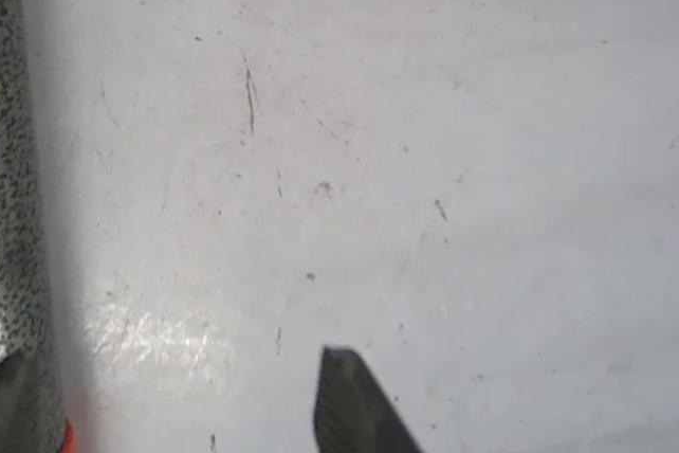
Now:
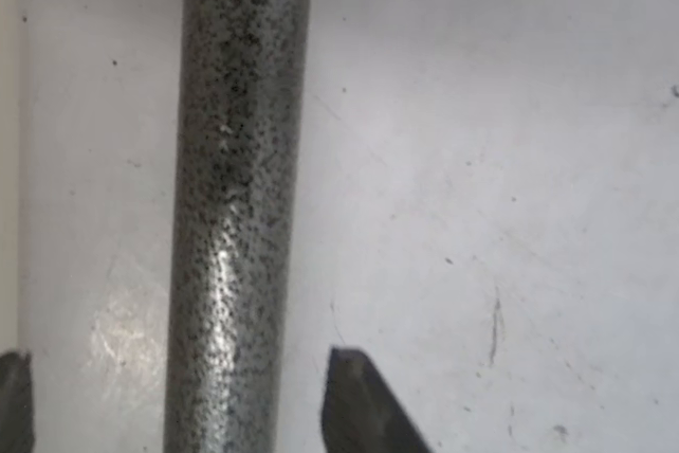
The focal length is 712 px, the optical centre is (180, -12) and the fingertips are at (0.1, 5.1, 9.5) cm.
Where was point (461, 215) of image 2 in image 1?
out of view
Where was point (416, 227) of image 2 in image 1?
[164, 11]
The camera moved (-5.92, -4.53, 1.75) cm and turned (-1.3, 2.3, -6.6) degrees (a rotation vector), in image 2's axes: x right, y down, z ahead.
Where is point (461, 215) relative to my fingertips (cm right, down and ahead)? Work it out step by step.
In image 1: out of view, so can't triangulate
Depth by eye ≈ 14.5 cm
Right of the camera ≈ 5.7 cm
Down from the camera ≈ 4.3 cm
Offset = (right, down, depth) − fingertips = (5.7, 4.3, 14.5) − (0.1, 5.1, 9.5) = (5.6, -0.8, 5.0) cm
Between the fingers? no
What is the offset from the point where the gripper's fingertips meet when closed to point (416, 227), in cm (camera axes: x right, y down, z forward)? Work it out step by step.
In image 1: (164, 11)
Lens distortion: small
Corrected for the turn = (164, 11) rotated by (1.3, -2.3, 6.6) degrees = (134, -9)
Parallax in x = 134 − 416 = -282 px
Pixels from centre = 134 − 180 = -46 px
Depth = (focal length × move right − pixels from centre × move ahead) ÷ parallax = (712 × (-5.92) − (-46) × 1.75) ÷ (-282) = (-4215.04 − (-80.5)) ÷ (-282) = -4134.54 ÷ (-282) = 14.7 cm
Right of the camera ≈ 4.9 cm
Down from the camera ≈ 4.6 cm
Offset = (right, down, depth) − fingertips = (4.9, 4.6, 14.7) − (0.1, 5.1, 9.5) = (4.8, -0.5, 5.2) cm
Between the fingers? no
